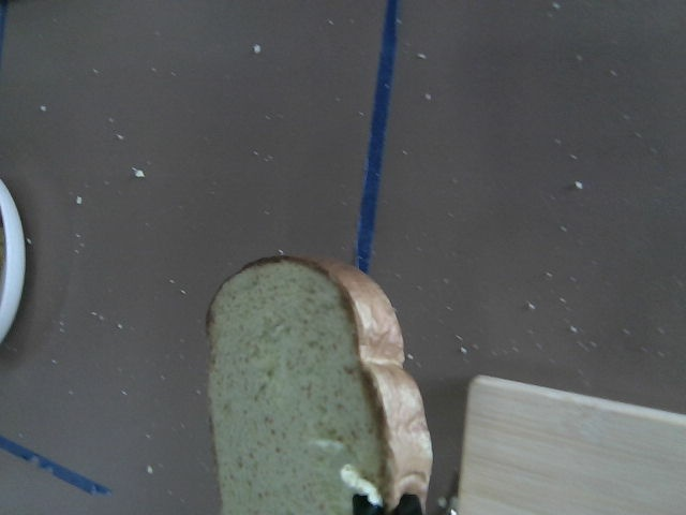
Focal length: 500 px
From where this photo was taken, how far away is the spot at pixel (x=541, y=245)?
24.6 centimeters
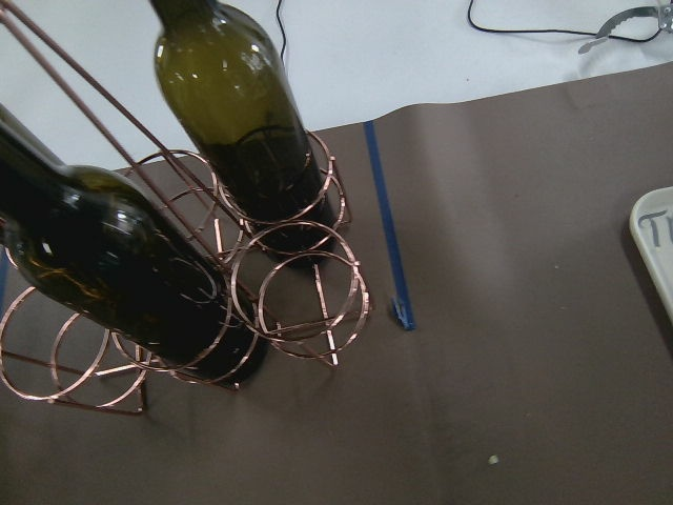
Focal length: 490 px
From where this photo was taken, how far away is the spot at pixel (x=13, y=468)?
42.5 centimeters
